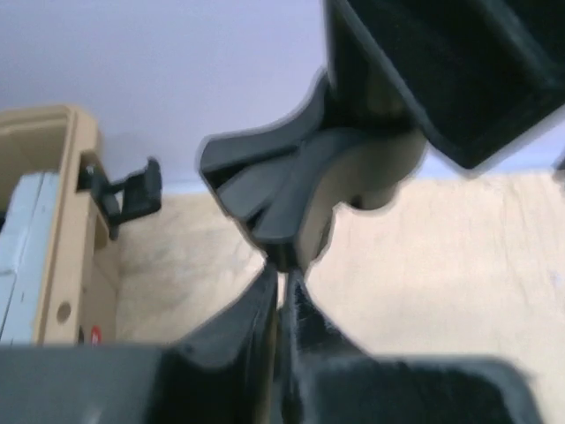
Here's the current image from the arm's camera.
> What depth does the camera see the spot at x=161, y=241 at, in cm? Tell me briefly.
The range from the camera to the spot at x=161, y=241 is 48.9 cm.
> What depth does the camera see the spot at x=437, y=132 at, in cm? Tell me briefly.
The range from the camera to the spot at x=437, y=132 is 6.2 cm.
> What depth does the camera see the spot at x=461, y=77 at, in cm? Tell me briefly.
The range from the camera to the spot at x=461, y=77 is 6.1 cm.
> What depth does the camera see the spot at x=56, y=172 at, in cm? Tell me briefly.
The range from the camera to the spot at x=56, y=172 is 40.4 cm.
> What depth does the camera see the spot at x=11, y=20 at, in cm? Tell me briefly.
The range from the camera to the spot at x=11, y=20 is 37.2 cm.
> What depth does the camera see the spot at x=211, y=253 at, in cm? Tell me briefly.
The range from the camera to the spot at x=211, y=253 is 47.9 cm.
